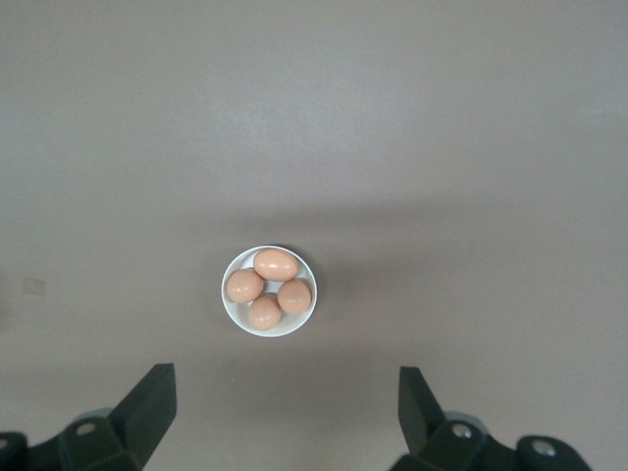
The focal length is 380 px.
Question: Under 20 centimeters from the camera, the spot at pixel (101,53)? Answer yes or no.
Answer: No

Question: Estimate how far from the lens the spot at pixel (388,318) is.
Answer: The distance between the lens and the spot at pixel (388,318) is 52.8 centimeters.

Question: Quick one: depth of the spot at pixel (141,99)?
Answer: In camera coordinates, the spot at pixel (141,99) has a depth of 47.2 centimeters.

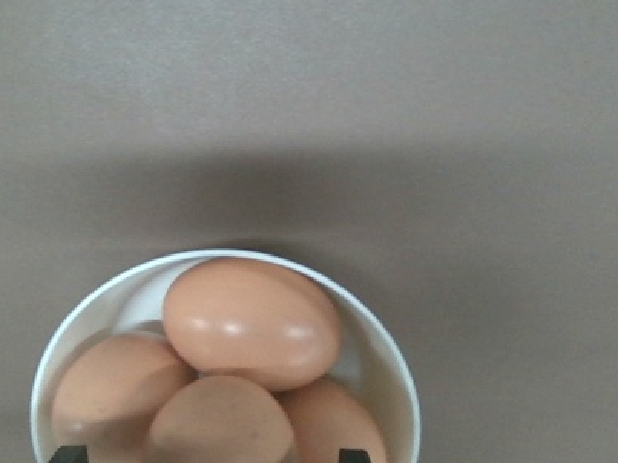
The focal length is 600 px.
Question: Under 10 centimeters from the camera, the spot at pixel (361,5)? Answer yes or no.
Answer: No

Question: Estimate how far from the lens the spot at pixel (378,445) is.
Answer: The distance between the lens and the spot at pixel (378,445) is 18.4 centimeters.

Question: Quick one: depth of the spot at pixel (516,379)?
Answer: In camera coordinates, the spot at pixel (516,379) has a depth of 22.9 centimeters.

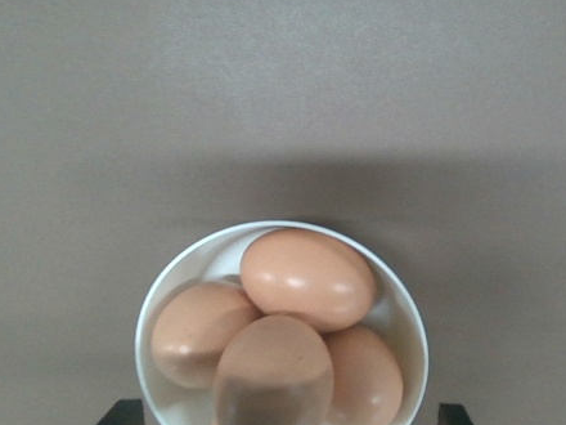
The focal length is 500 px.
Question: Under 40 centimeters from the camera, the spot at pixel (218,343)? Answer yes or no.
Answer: Yes

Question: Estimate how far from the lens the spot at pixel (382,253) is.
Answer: The distance between the lens and the spot at pixel (382,253) is 23.2 centimeters.

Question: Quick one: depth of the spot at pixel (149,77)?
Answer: In camera coordinates, the spot at pixel (149,77) has a depth of 23.0 centimeters.

